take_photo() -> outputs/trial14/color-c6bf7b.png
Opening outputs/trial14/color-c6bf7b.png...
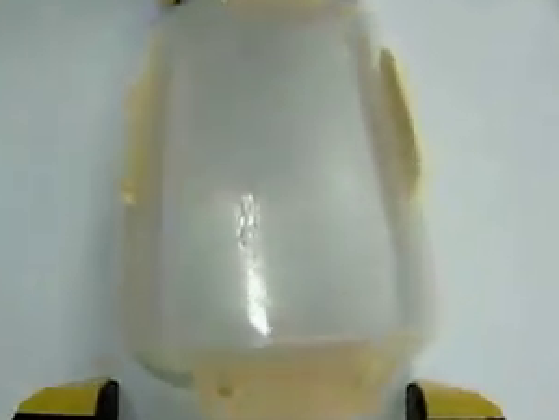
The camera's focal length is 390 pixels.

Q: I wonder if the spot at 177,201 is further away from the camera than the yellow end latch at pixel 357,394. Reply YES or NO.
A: YES
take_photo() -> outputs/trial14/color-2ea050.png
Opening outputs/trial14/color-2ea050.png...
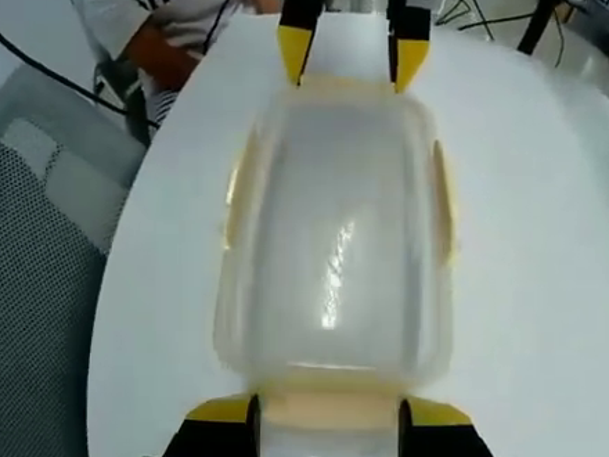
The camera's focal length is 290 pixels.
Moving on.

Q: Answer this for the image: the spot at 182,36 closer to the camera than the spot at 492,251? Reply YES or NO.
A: NO
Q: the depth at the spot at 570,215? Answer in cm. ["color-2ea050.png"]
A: 19.3
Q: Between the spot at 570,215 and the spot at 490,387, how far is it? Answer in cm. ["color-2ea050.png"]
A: 18.3
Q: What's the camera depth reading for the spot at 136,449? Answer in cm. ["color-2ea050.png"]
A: 14.7
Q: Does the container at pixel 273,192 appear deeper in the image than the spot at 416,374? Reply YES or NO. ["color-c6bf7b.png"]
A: YES
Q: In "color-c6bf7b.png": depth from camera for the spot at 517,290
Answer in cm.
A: 14.8
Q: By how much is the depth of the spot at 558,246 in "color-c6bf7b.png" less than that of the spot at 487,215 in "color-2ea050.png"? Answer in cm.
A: 4.0
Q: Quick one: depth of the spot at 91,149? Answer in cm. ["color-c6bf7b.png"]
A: 15.5
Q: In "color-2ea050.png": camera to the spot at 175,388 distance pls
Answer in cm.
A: 16.6
